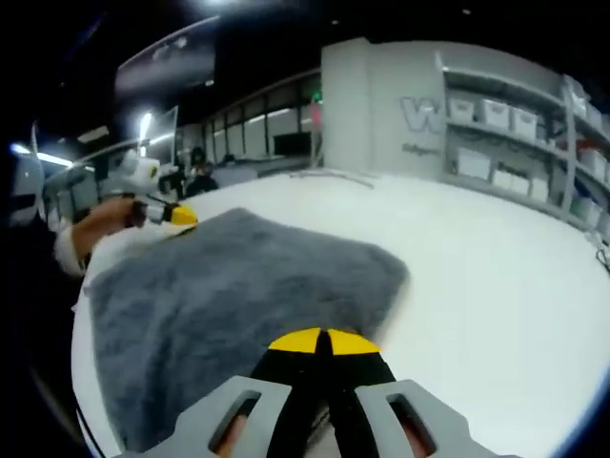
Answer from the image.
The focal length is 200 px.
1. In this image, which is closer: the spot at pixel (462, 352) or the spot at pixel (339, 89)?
The spot at pixel (462, 352).
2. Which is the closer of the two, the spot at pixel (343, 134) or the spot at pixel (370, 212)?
The spot at pixel (370, 212).
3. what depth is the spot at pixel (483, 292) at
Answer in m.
0.17 m.
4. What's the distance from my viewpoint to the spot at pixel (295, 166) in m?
2.54 m.
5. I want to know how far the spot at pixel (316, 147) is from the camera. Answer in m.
2.66 m.
